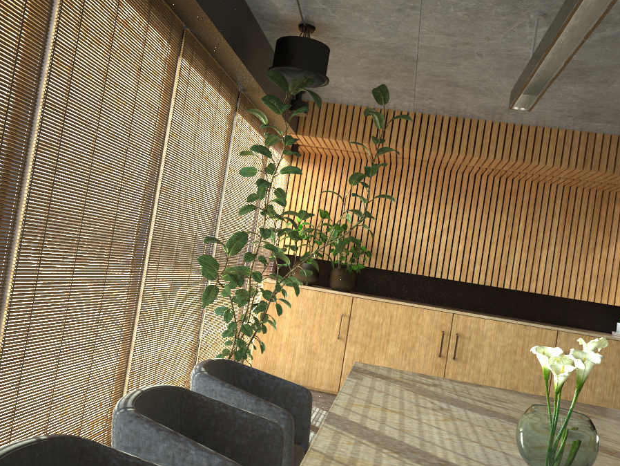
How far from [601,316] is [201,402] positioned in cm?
671

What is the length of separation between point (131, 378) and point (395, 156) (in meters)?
4.74

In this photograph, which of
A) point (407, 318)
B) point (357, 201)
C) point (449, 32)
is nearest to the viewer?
point (449, 32)

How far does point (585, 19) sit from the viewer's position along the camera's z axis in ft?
9.36

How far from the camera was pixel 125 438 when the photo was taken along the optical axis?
227 cm

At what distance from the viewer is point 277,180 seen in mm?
7870

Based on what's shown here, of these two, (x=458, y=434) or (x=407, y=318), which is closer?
(x=458, y=434)

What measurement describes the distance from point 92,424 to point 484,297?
5779mm

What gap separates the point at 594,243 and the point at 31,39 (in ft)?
23.5

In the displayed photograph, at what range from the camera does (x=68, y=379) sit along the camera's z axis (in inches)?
134

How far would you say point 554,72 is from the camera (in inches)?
140

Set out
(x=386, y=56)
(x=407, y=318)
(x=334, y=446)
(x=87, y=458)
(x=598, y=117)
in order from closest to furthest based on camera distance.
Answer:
(x=87, y=458)
(x=334, y=446)
(x=386, y=56)
(x=598, y=117)
(x=407, y=318)

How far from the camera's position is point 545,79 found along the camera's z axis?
3.71m

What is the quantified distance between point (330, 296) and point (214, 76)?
3546 millimetres

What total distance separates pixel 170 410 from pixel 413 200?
5974mm

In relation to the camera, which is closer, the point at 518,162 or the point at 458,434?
the point at 458,434

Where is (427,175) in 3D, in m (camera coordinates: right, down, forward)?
(1.57, -0.77, 8.23)

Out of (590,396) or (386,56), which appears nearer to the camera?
(386,56)

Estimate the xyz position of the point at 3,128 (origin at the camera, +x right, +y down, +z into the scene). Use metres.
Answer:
(-1.30, -0.44, 2.58)

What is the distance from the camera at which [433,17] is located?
453cm

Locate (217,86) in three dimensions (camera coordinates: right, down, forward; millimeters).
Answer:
(-769, -1224, 5120)

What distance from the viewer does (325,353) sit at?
7.66m

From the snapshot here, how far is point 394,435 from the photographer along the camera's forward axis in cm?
255
